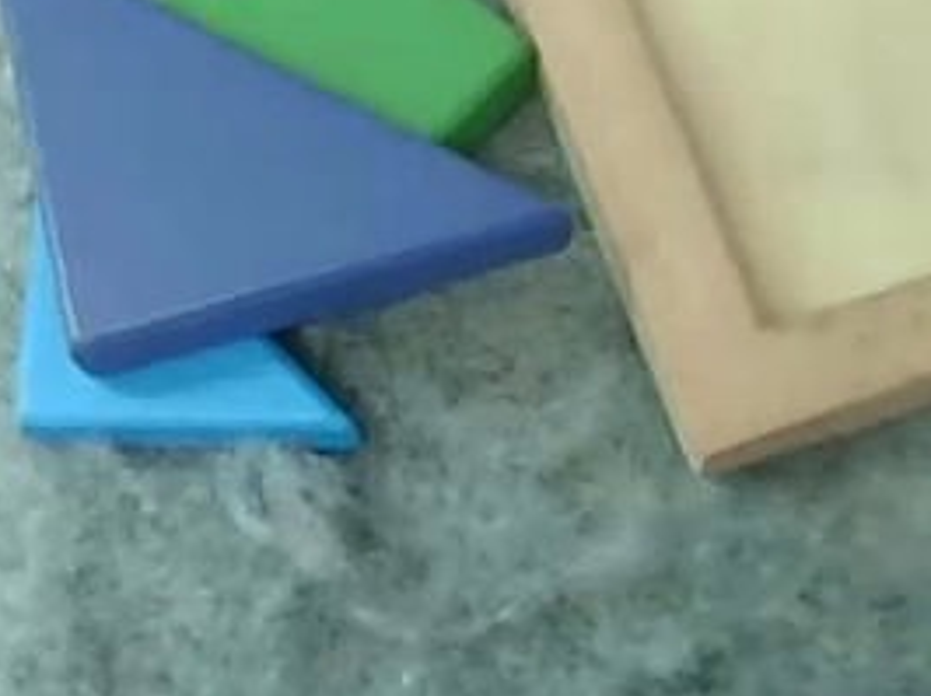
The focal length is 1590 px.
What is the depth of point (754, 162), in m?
0.15
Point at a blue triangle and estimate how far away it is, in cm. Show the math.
Pixel: (229, 201)
Edges: (139, 366), (287, 73)
Size in pixels = sqrt((287 - 139)^2 + (366 - 73)^2) = 328 px
Actual size ≈ 3.0 cm
Depth = focal length * actual size / size in pixels = 1590 * 3.0 / 328 = 14.5 cm
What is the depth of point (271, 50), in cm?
15.6
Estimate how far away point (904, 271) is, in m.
0.15
